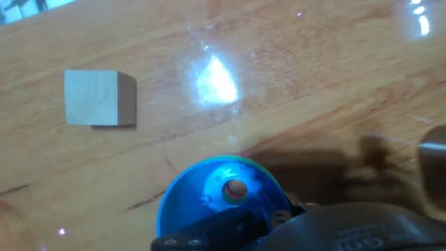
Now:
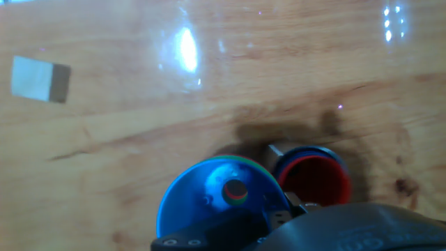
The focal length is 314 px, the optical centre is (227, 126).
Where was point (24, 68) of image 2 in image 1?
[79, 85]
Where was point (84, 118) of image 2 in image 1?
[163, 146]
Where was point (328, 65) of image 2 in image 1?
out of view
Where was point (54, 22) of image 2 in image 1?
[106, 25]
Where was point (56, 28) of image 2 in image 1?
[109, 32]
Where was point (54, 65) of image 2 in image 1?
[118, 73]
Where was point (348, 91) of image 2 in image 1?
out of view
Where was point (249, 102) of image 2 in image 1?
[386, 80]
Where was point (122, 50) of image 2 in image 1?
[200, 43]
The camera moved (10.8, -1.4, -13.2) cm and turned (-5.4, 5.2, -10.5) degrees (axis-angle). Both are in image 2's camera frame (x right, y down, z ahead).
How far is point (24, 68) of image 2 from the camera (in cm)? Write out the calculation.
Match in image 1: (79, 85)
Lens distortion: small
Without the rotation = (79, 85) rotated by (5.4, -5.2, 10.5) degrees = (53, 21)
Disparity in y = 21 - 68 = -47 px
Pixels from centre = 21 - 126 = -105 px
Depth = (focal length × move down - pixels from centre × move ahead) / disparity = (314 × (-1.4) - (-105) × (-13.2)) / (-47) = (-439.6 - 1386) / (-47) = -1825.6 / (-47) = 38.8 cm
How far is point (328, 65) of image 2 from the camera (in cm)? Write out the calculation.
Match in image 1: out of view, so can't triangulate
Depth ≈ 46.4 cm
